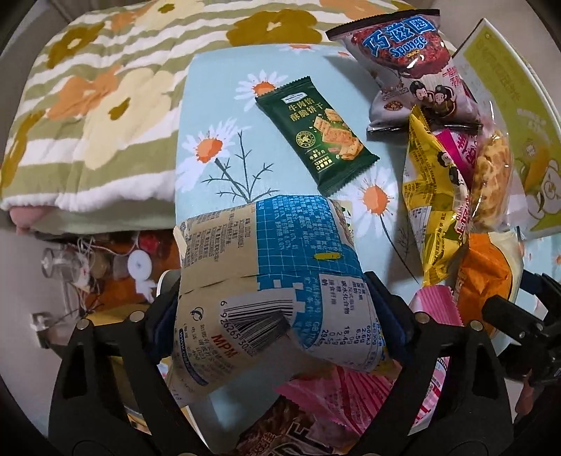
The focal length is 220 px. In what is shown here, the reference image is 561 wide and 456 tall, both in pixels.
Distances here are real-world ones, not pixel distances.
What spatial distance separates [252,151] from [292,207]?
8.0 cm

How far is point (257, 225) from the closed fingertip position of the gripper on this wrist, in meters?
0.049

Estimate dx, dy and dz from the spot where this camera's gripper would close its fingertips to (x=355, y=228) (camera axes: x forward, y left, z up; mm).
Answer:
(22, -56, 26)

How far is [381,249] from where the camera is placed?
0.491ft

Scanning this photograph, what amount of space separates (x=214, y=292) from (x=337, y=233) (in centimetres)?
5.8

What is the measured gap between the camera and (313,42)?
0.431m

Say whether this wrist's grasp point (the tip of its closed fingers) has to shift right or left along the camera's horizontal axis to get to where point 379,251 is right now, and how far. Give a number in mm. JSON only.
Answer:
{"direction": "right", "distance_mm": 75}

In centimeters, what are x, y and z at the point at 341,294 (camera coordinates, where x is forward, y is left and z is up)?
(7.5, -2.3, -2.9)

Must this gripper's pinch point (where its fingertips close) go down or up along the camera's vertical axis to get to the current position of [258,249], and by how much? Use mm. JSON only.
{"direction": "up", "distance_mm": 22}

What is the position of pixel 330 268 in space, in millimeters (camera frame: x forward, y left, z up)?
(81, -20, -20)

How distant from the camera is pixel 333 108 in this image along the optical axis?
0.161m

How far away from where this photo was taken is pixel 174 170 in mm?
328

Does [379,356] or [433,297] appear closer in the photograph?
[379,356]

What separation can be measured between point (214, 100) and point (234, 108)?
23mm

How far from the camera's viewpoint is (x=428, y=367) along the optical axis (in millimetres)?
43

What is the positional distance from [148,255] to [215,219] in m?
0.875

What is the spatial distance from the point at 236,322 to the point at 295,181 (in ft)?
0.368

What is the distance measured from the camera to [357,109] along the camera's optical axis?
0.564 ft

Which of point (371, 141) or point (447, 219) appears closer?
point (447, 219)

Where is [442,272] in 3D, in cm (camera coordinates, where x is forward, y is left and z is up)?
(10.4, -10.3, -3.5)

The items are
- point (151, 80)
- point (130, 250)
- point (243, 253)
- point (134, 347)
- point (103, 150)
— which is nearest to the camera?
point (134, 347)

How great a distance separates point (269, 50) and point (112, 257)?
3.219 feet

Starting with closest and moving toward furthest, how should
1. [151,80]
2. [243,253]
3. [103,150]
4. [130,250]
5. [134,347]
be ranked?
[134,347] → [243,253] → [103,150] → [151,80] → [130,250]

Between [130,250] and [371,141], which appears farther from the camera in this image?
[130,250]

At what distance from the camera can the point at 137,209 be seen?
40.5 centimetres

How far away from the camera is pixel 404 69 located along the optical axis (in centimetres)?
11.4

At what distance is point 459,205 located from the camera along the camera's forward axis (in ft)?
0.328
